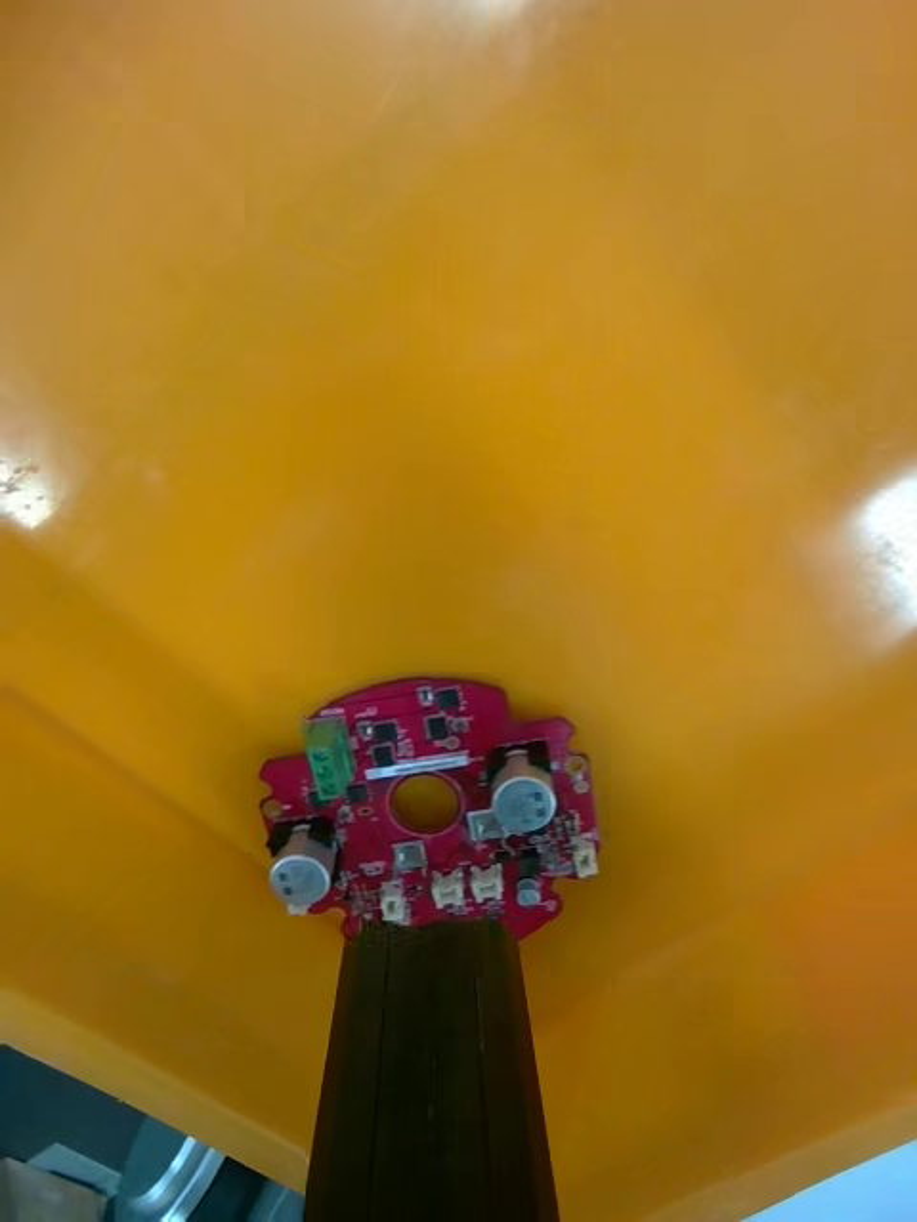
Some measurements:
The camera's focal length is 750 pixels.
- If I poke the left side of the green terminal block located at (329, 753), as seen in the image, does it move closer to the silver capacitor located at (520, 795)? Return JSON.
- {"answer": "yes"}
- From the camera's view, which side of the green terminal block located at (329, 753) should you push, left or right, to slide it away from the silver capacitor? Return JSON.
- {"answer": "right"}
